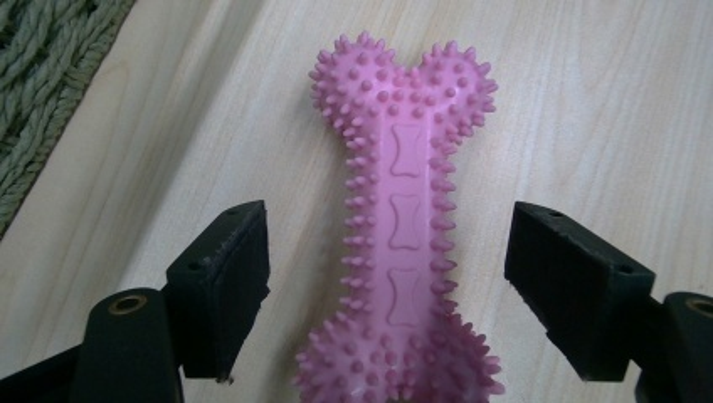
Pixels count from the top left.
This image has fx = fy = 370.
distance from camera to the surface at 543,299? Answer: 8 centimeters
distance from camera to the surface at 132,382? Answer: 5 centimeters
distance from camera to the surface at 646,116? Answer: 14 centimeters
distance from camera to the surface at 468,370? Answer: 10 centimeters
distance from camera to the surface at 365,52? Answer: 11 centimeters
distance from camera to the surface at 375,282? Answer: 10 centimeters
